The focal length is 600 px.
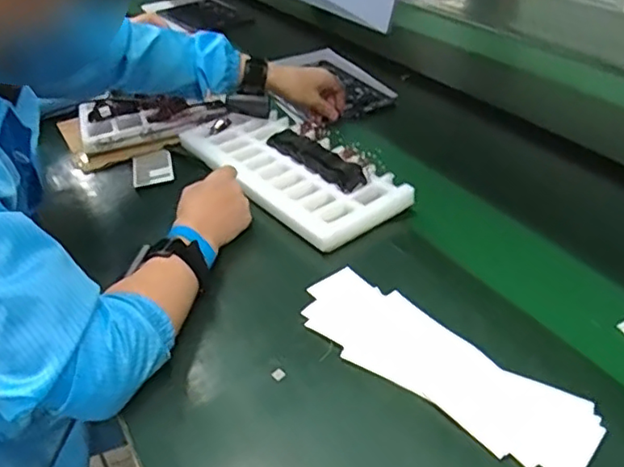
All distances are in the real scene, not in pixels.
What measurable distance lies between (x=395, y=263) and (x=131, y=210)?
0.400 m

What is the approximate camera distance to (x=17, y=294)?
469 mm

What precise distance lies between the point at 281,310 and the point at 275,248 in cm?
10.9

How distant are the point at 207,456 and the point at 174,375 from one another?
0.097 m

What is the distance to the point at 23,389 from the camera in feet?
1.557

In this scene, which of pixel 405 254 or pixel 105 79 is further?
pixel 105 79

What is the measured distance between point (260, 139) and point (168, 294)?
14.55 inches

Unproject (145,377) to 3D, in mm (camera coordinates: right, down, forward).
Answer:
(-152, 132, 547)

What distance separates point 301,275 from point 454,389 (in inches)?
8.62

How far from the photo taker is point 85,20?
0.714 metres

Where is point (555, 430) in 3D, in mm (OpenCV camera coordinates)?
(202, 164, 499)

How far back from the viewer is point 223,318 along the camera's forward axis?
0.650 m

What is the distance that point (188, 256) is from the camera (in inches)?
25.75

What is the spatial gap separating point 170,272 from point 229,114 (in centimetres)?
40.5

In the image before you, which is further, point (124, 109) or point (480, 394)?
point (124, 109)

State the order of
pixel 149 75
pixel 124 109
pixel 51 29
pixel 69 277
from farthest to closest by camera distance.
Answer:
1. pixel 124 109
2. pixel 149 75
3. pixel 51 29
4. pixel 69 277

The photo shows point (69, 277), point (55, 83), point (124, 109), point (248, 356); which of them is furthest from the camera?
point (124, 109)

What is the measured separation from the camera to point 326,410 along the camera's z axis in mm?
534

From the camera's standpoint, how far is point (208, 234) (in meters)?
0.681

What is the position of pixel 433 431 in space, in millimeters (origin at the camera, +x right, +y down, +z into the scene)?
(104, 169, 510)

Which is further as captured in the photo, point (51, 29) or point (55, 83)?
point (55, 83)

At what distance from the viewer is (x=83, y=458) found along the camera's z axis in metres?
0.841

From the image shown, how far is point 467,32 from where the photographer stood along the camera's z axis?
1433 mm
